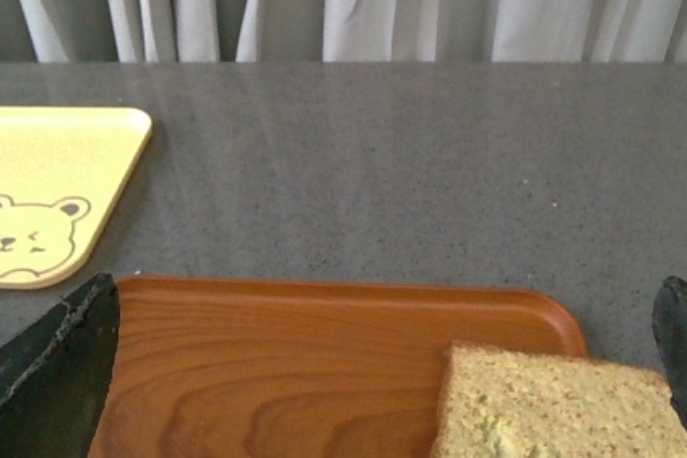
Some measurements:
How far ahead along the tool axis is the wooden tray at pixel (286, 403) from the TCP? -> ~16.0 cm.
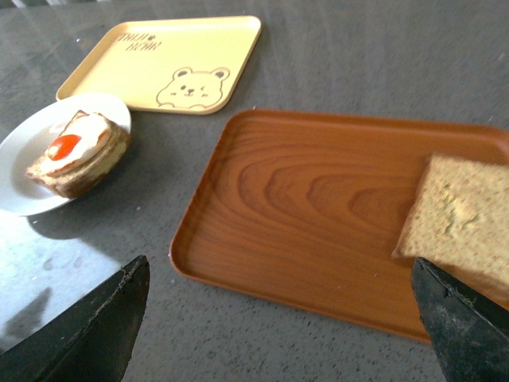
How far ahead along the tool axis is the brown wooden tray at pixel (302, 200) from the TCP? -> ~20.0 cm.
